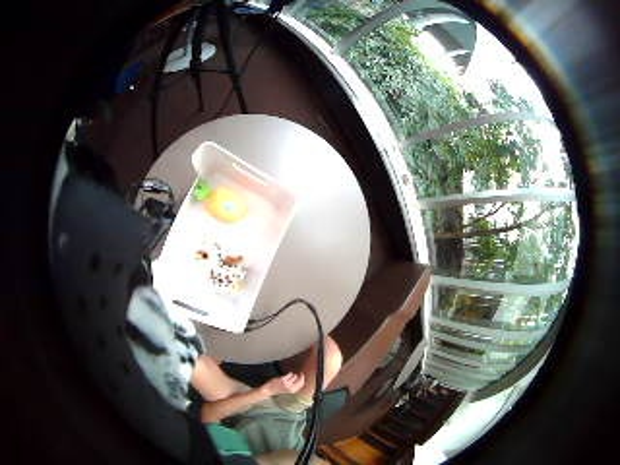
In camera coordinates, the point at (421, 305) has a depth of 1.44 meters.
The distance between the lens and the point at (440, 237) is 1.27 meters.
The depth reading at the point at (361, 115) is 0.95 meters.
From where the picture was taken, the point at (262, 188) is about 0.34 meters away.
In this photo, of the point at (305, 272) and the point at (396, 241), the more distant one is the point at (396, 241).
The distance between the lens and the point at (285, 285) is 0.45 meters.
